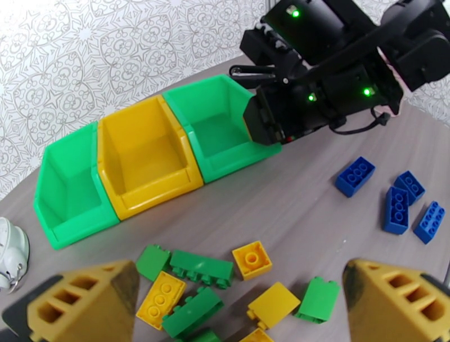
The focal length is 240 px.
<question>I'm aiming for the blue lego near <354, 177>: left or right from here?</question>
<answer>right</answer>
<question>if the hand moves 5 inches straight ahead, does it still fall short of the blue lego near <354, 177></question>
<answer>yep</answer>
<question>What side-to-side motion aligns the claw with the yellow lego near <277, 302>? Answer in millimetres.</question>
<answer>right 36 millimetres</answer>
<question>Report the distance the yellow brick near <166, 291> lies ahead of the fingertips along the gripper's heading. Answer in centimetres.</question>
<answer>7.1 centimetres</answer>
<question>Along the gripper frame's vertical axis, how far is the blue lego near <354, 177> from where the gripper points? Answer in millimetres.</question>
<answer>down 71 millimetres</answer>
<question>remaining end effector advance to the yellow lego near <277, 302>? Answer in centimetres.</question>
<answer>4.8 centimetres</answer>
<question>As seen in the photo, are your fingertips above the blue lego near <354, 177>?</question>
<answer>nope</answer>
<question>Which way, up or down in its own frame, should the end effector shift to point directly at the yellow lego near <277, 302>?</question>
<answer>down</answer>
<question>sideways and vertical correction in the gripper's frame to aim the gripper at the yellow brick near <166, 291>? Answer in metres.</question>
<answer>left 0.077 metres, then down 0.138 metres</answer>
